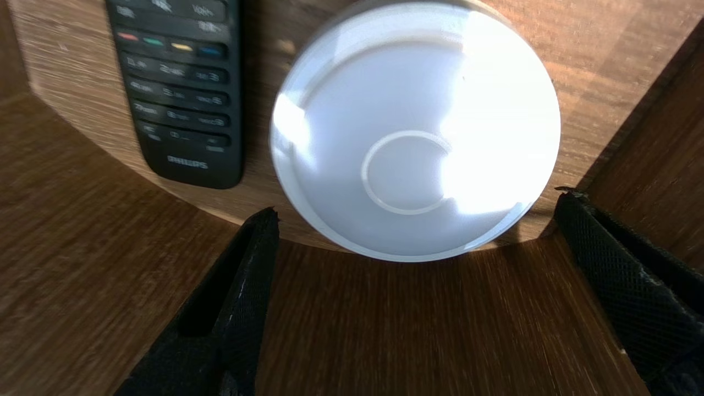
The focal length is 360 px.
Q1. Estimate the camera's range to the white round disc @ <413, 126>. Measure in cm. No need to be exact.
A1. Estimated at 9 cm.

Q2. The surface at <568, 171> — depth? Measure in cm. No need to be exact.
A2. Maybe 16 cm.

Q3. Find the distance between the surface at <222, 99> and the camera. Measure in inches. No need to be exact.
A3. Its depth is about 5 in.

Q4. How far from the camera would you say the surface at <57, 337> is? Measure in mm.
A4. It's about 120 mm away.

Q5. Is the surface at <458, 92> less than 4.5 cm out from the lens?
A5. no

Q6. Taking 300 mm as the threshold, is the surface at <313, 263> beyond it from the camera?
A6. no

